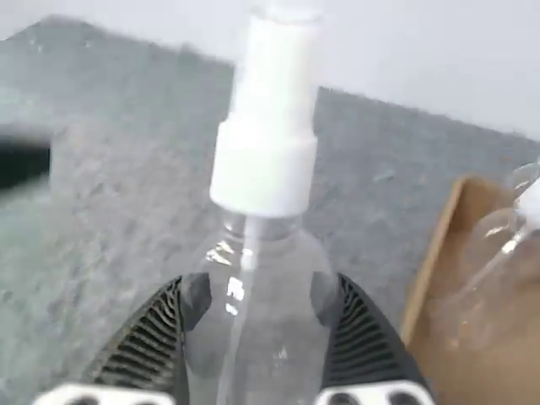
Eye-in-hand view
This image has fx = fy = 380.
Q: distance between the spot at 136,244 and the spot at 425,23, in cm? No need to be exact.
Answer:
42
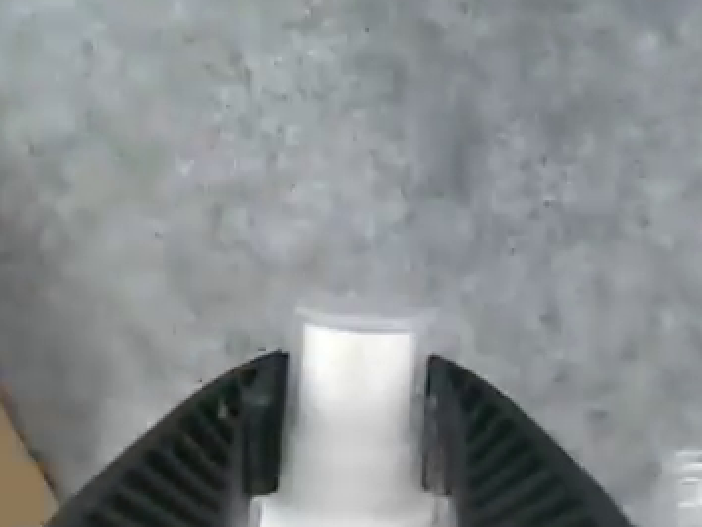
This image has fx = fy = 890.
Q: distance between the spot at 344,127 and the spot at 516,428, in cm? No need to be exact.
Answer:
8
